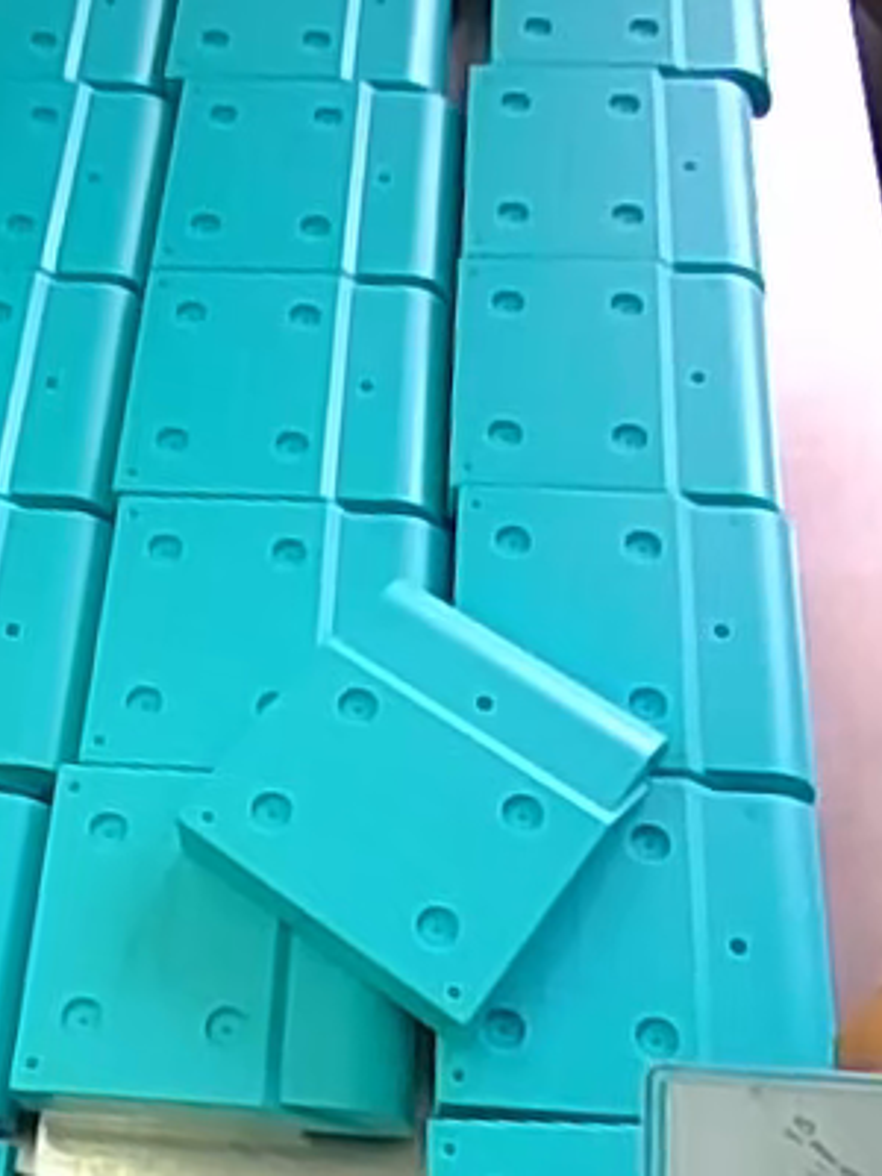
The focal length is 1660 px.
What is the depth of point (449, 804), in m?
0.481
